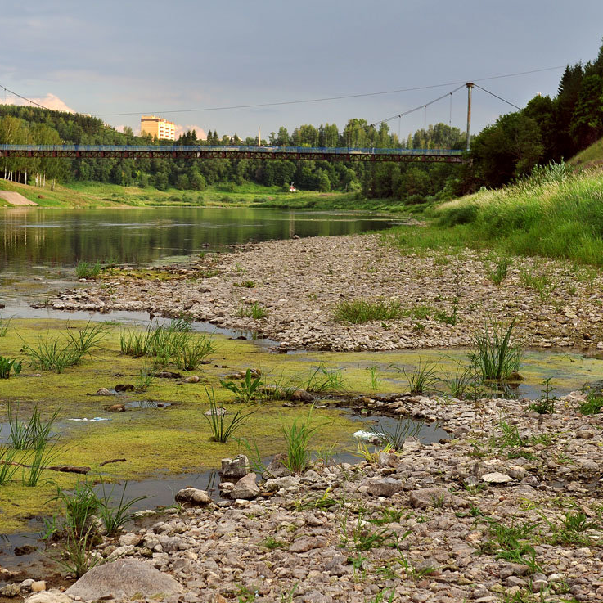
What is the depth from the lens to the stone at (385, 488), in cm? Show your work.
Edges: (367, 487), (403, 487)
Real span across the view ≈ 32.9 cm
Span in the image = 403 - 367 = 36 px
Focal length ≈ 770 px
Distance = focal length · real span / span in the image = 770 · 32.9 / 36 = 703.7 cm
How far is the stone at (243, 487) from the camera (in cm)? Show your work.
Edges: (230, 491), (260, 491)
Real span across the view ≈ 29.0 cm
Span in the image = 260 - 230 = 30 px
Distance = focal length · real span / span in the image = 770 · 29.0 / 30 = 744.3 cm
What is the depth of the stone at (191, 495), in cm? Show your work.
Edges: (175, 496), (212, 500)
Real span across the view ≈ 36.2 cm
Span in the image = √((212 - 175)² + (500 - 496)²) = 37 px
Distance = focal length · real span / span in the image = 770 · 36.2 / 37 = 753.4 cm
